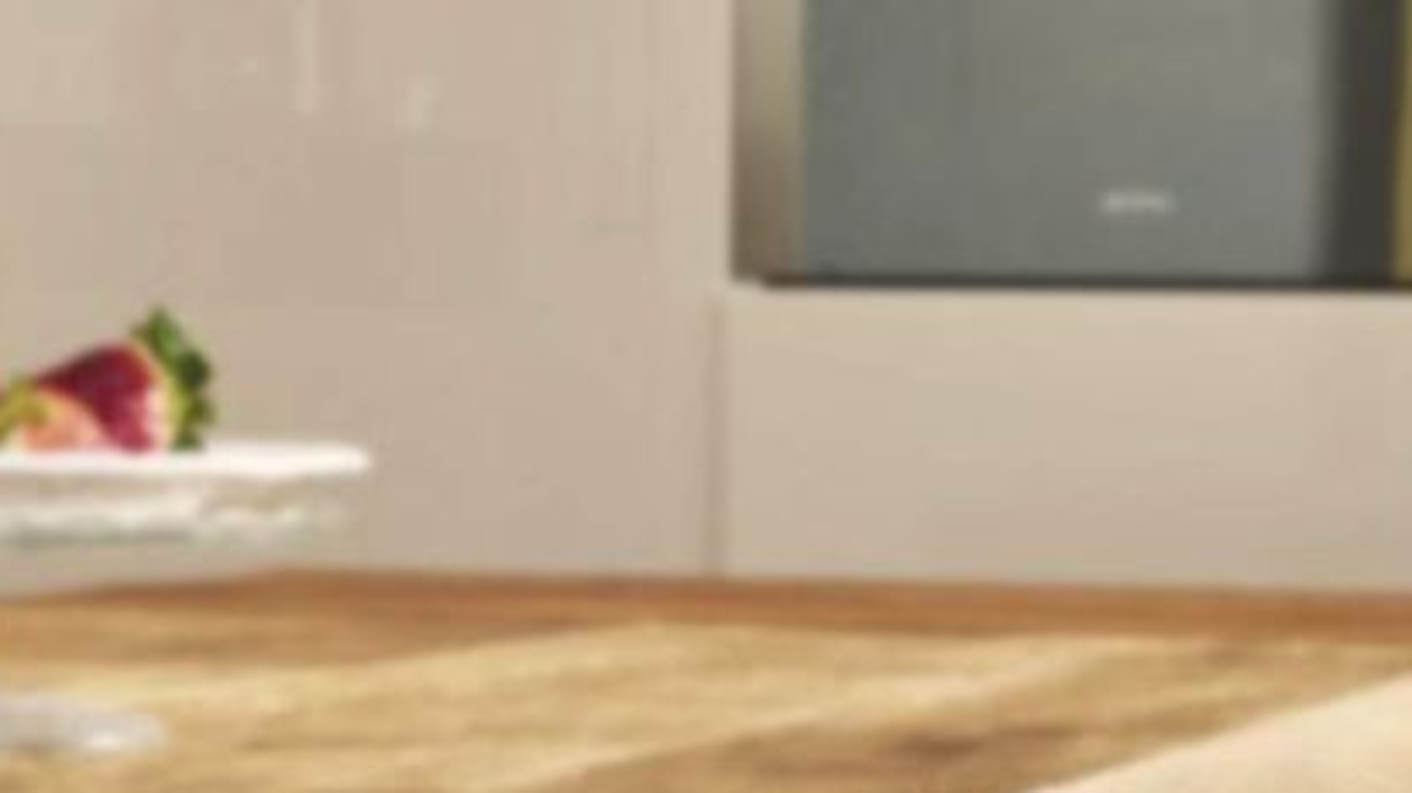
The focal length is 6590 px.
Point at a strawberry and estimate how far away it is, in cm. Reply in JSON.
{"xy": [142, 386], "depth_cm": 200.6}
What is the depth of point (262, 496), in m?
2.040
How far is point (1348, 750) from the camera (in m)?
2.015
